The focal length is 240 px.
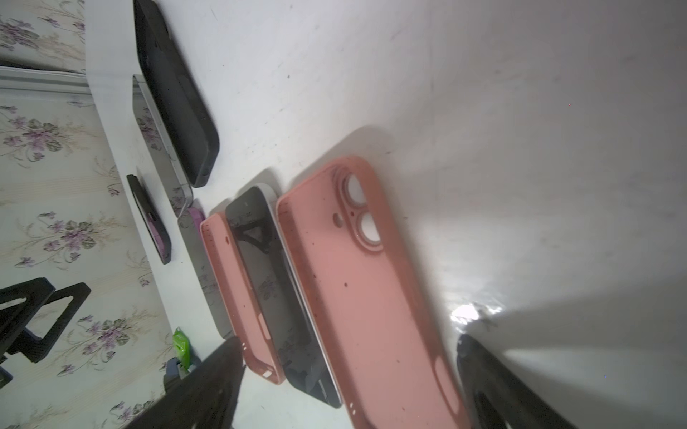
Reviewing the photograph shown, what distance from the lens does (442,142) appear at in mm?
83

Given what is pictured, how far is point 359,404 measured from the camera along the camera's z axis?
150 millimetres

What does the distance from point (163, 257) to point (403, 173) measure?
45.5 centimetres

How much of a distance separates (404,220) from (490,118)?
44mm

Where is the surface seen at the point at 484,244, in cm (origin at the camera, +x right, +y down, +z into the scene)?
(4.7, 1.0, 8.2)

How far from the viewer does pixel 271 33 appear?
0.12 metres

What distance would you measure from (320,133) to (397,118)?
4.2 centimetres

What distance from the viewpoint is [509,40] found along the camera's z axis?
0.216ft

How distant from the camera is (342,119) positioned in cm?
10.8

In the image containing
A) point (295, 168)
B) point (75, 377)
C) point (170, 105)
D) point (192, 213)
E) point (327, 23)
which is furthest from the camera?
point (75, 377)

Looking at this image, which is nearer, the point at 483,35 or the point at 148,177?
the point at 483,35

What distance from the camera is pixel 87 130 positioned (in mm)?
588

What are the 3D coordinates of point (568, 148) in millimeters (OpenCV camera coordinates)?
(59, -16, 63)

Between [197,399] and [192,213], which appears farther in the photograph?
[192,213]

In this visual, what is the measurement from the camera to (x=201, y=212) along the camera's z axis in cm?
25.9

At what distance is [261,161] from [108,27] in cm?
38.5

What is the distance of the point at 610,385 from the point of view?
69 millimetres
